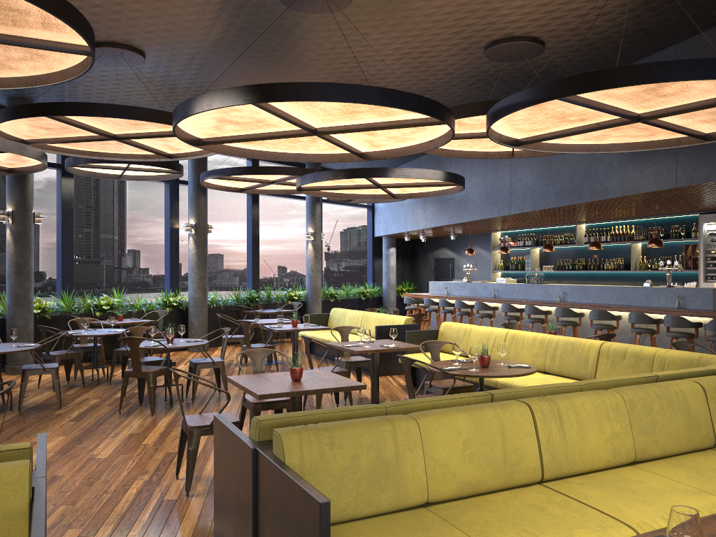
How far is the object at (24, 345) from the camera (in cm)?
753.2
